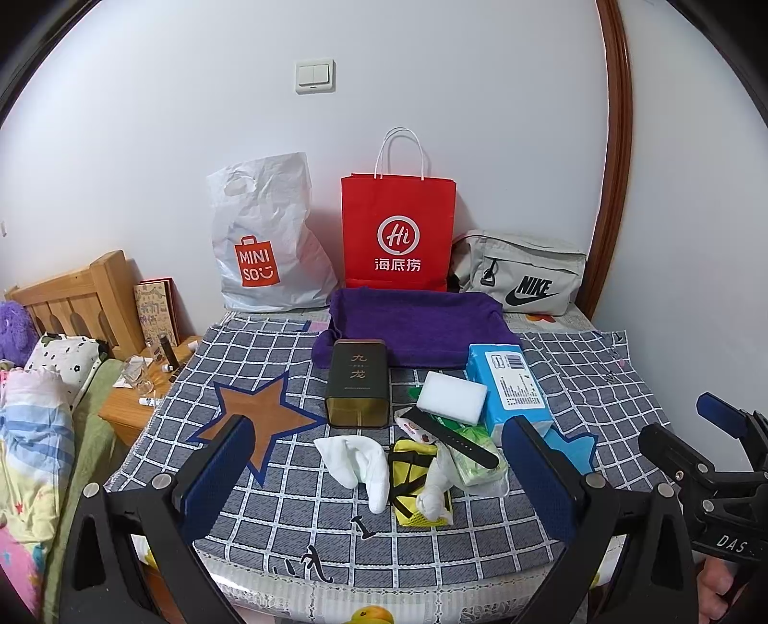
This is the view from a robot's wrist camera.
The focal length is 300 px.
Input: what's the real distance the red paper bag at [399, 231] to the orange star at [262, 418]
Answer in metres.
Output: approximately 0.432 m
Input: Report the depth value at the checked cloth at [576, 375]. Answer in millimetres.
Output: approximately 467 mm
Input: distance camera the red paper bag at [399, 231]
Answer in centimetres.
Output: approximately 57.5 cm
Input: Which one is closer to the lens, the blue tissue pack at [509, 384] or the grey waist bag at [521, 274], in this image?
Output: the blue tissue pack
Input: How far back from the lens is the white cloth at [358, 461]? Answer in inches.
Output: approximately 11.8 in
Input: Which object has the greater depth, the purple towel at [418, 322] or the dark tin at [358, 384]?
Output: the purple towel
